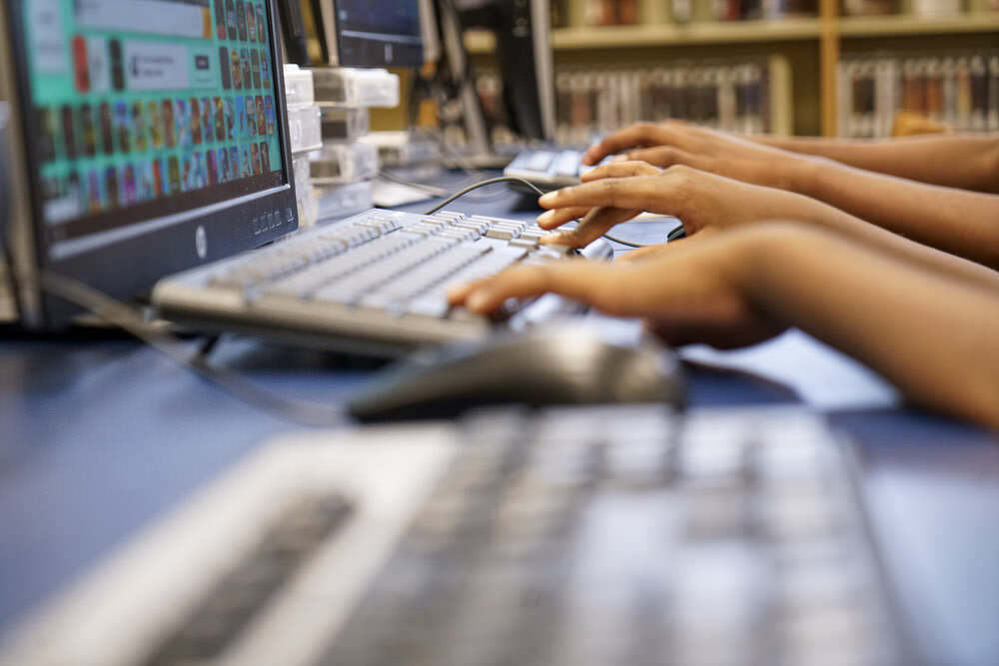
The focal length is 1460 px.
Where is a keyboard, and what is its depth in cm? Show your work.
Position in the image: (369, 281)
Opposite edges: (153, 301), (608, 257)
Size in the image = √((608 - 153)² + (301 - 257)²) = 457 px
Physical size ≈ 20.2 cm
Depth = focal length × physical size / size in the image = 1460 × 20.2 / 457 = 64.5 cm
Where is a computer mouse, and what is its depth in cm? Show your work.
Position in the image: (524, 375)
Opposite edges: (351, 399), (677, 360)
Size in the image = √((677 - 351)² + (399 - 360)²) = 328 px
Physical size ≈ 12.0 cm
Depth = focal length × physical size / size in the image = 1460 × 12.0 / 328 = 53.4 cm
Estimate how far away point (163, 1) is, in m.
0.745
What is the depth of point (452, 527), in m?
0.430
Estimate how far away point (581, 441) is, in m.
0.468
